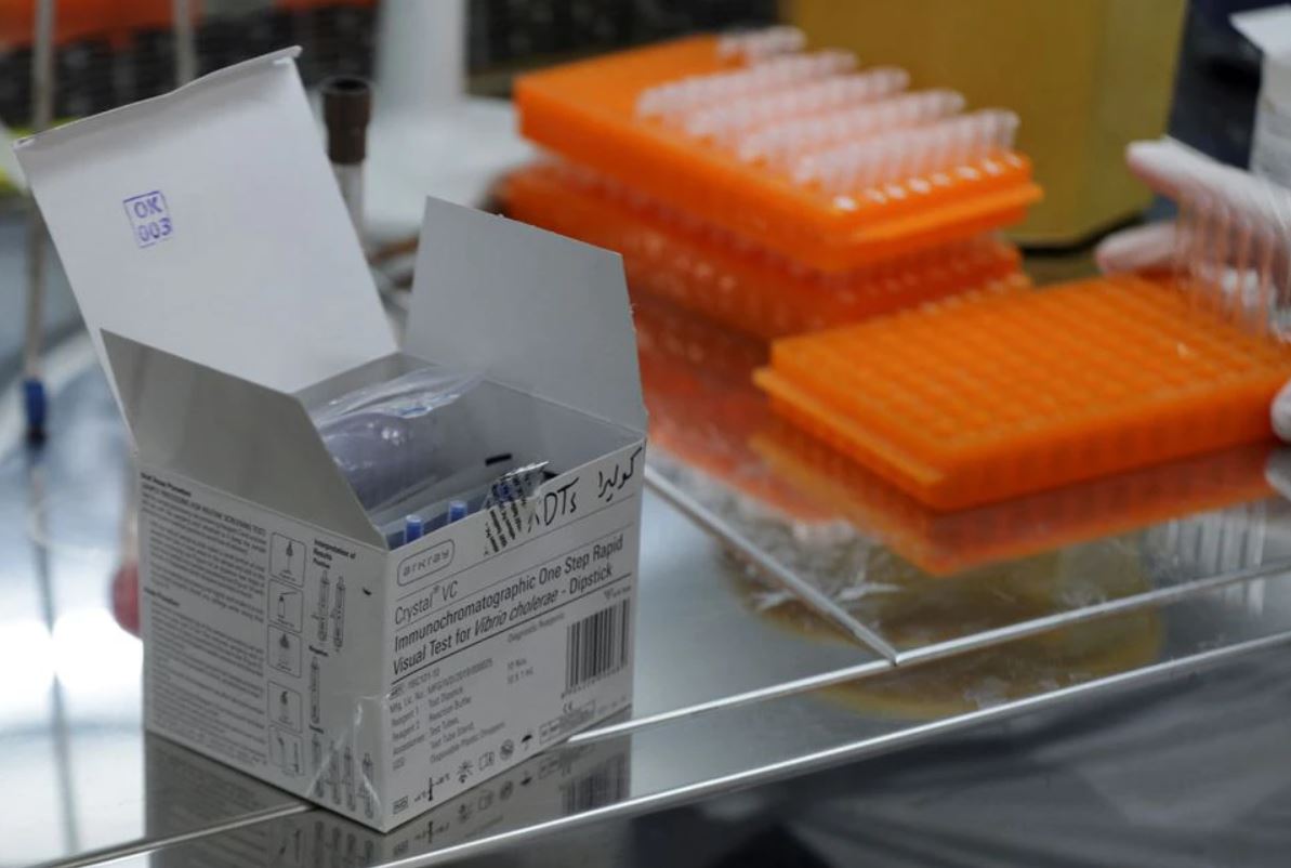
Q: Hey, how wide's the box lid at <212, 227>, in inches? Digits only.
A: 4.5
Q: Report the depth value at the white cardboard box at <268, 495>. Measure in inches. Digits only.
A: 29.5
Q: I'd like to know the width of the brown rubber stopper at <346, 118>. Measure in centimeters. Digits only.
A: 1.6
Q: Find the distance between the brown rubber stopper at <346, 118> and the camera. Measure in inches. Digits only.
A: 36.3
